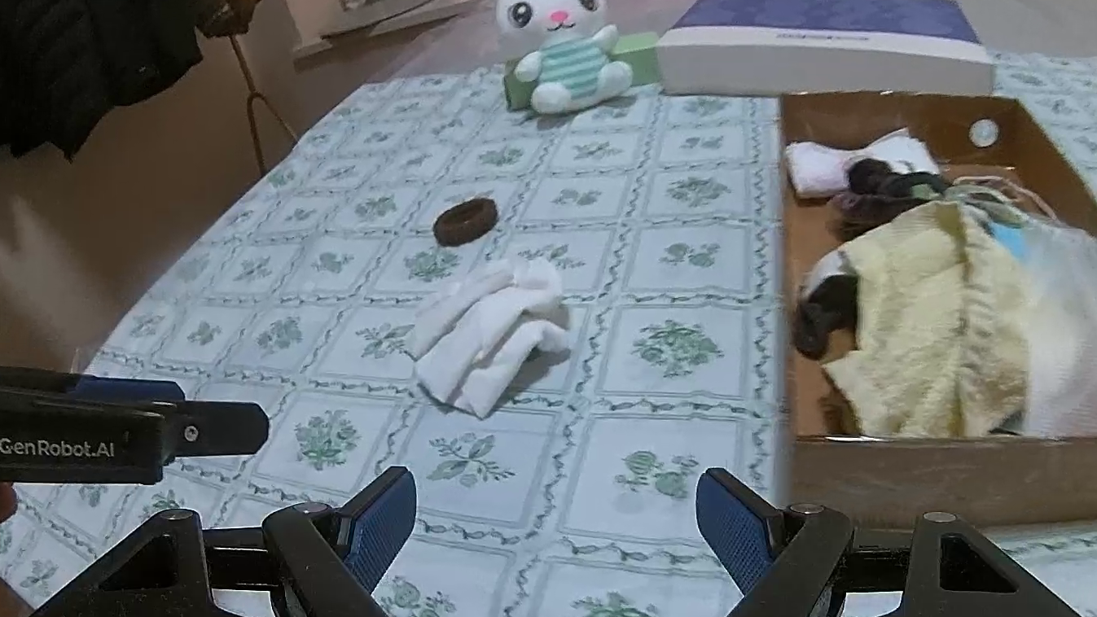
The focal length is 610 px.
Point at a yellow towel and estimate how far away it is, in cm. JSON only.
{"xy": [940, 359], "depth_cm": 23.9}
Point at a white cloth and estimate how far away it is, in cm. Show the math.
Location: (474, 337)
Opposite edges: (423, 386), (558, 273)
Apparent size = √((558 - 423)² + (386 - 273)²) = 176 px
Actual size ≈ 10.6 cm
Depth = focal length × actual size / apparent size = 610 × 10.6 / 176 = 36.7 cm
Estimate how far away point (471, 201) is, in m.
0.502
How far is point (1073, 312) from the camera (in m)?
0.223
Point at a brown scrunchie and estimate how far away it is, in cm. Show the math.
Location: (465, 223)
Opposite edges: (434, 235), (496, 210)
Apparent size = √((496 - 434)² + (235 - 210)²) = 67 px
Actual size ≈ 5.5 cm
Depth = focal length × actual size / apparent size = 610 × 5.5 / 67 = 50.1 cm
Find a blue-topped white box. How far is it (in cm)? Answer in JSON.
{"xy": [745, 39], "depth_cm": 55.3}
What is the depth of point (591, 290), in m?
0.403
